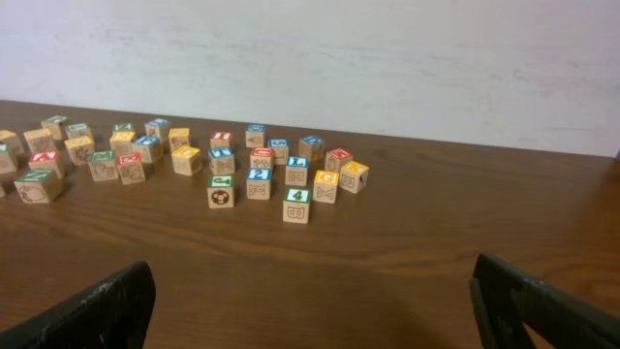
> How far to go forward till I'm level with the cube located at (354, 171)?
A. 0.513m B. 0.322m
B
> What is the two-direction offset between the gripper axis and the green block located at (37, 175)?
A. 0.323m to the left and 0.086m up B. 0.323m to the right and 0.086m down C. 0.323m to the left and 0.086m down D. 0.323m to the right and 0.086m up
C
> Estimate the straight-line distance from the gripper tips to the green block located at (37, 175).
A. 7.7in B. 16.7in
B
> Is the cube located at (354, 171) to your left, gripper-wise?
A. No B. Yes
A
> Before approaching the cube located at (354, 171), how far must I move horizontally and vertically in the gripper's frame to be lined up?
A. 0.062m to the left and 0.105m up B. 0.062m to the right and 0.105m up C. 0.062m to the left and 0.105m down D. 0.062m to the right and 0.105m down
D
